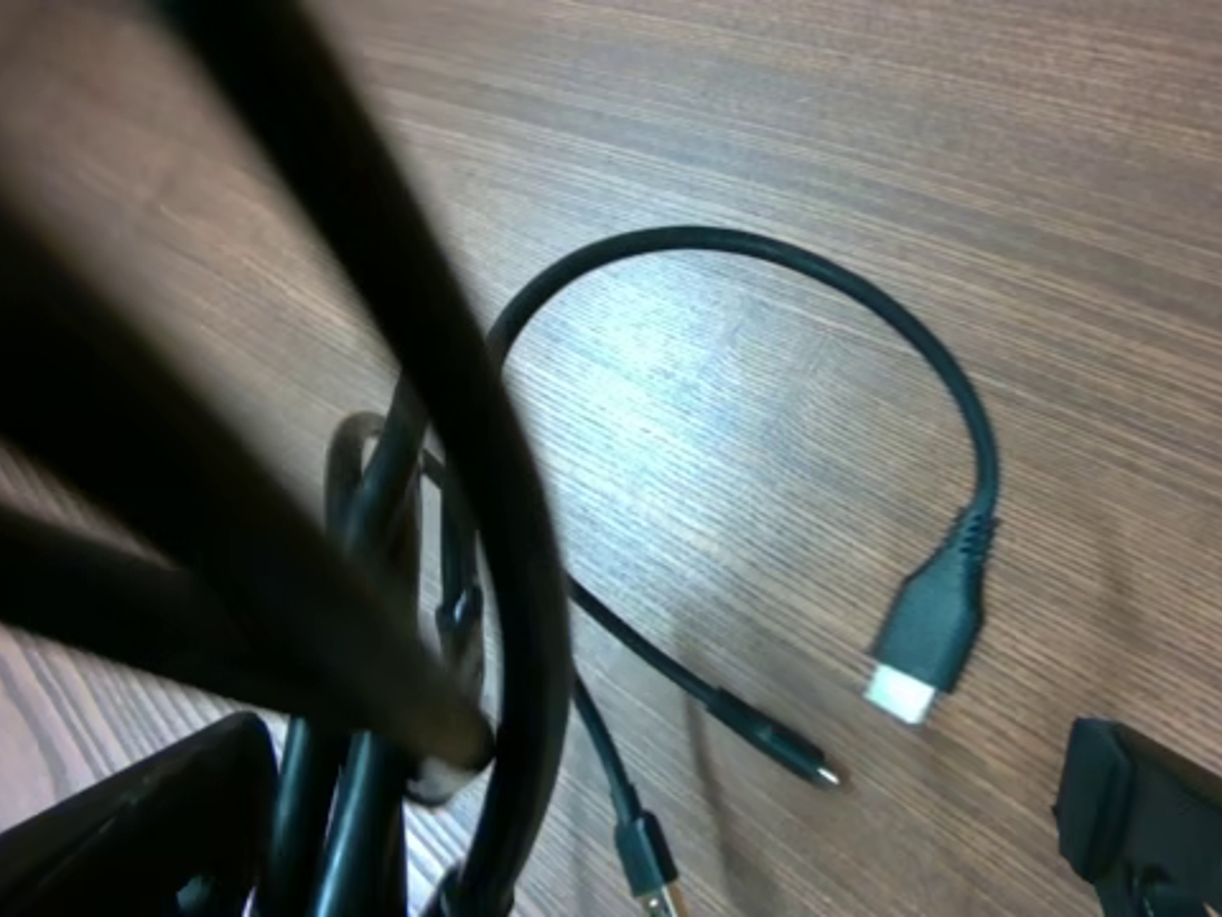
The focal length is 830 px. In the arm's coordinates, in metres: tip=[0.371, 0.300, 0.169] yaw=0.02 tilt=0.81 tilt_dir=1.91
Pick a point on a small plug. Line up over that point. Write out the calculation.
Small plug: at (777, 739)
Spot straight below the gripper: (868, 746)
Gap right in the picture ≈ -0.029 m
Gap up in the picture ≈ 0.003 m
Picture right, in the arm's axes = (cos(yaw), sin(yaw)) = (cos(0.02), sin(0.02)) = (1.000, 0.020)
Picture up, in the arm's axes = (-sin(yaw), cos(yaw)) = (-0.020, 1.000)
Move = gap right × picture right + gap up × picture up = -0.029 × (1.000, 0.020) + 0.003 × (-0.020, 1.000) = (-0.029, 0.002) m
Goal = tip + move = (0.371, 0.300) + (-0.029, 0.002) = (0.342, 0.302) m
Distance to move = √((-0.029)² + 0.002²) = 0.029 m
Already lined up (within 0.02 m)? 0.029 ≥ 0.02, so no
